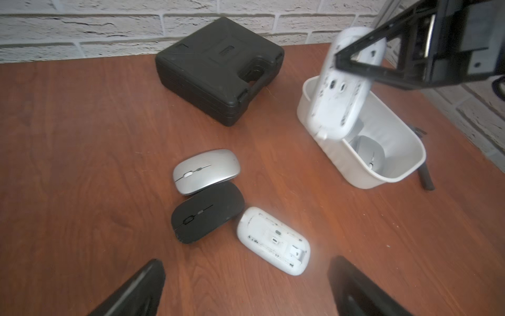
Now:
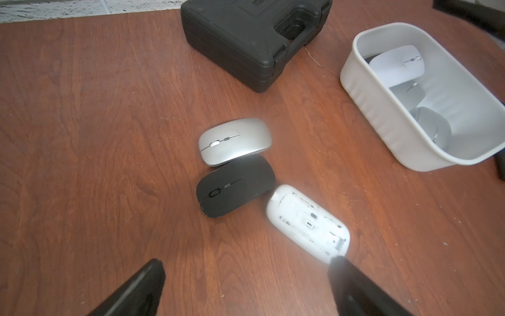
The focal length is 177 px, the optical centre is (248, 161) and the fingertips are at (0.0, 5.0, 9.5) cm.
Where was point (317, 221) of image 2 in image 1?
[281, 237]
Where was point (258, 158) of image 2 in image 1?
[228, 185]
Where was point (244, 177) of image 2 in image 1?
[216, 202]
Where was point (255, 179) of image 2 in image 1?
[225, 204]
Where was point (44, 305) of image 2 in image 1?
out of view
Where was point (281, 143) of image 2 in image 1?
[248, 170]
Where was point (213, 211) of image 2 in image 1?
[188, 237]
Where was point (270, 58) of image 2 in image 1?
[235, 99]
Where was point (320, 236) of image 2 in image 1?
[285, 250]
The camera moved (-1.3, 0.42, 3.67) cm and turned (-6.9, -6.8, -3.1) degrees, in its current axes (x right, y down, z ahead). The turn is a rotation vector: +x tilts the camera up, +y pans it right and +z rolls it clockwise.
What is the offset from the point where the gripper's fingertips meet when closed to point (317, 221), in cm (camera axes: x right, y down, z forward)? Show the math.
Same point in image 1: (281, 237)
Lens distortion: small
Corrected for the turn = (281, 237) rotated by (6.9, 6.8, 3.1) degrees = (298, 217)
Parallax in x = 298 - 317 = -19 px
Pixels from centre = 298 - 248 = 50 px
Depth = (focal length * move right - pixels from centre * move ahead) / parallax = (177 * (-1.3) - 50 * 3.67) / (-19) = (-230.1 - 183.5) / (-19) = -413.6 / (-19) = 21.8 cm
Right of the camera: about 8.5 cm
Down from the camera: about 6.9 cm
Offset = (right, down, depth) - fingertips = (8.5, 6.9, 21.8) - (0.0, 5.0, 9.5) = (8.5, 1.9, 12.3) cm
Between the fingers? no
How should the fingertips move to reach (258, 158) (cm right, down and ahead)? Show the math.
Same point in image 1: (228, 185)
Lens distortion: small
Corrected for the turn = (228, 185) rotated by (6.9, 6.8, 3.1) degrees = (249, 163)
Parallax in x = 249 - 258 = -9 px, too small to triangulate
Estimated depth: about 25.7 cm
Right of the camera = (x - centre x) * depth / focal length = (258 - 248) * 25.7 / 177 = 1.5 cm
Down from the camera = (y - centre y) * depth / focal length = (158 - 161) * 25.7 / 177 = -0.4 cm
Offset = (right, down, depth) - fingertips = (1.5, -0.4, 25.7) - (0.0, 5.0, 9.5) = (1.5, -5.4, 16.2) cm
Between the fingers? no
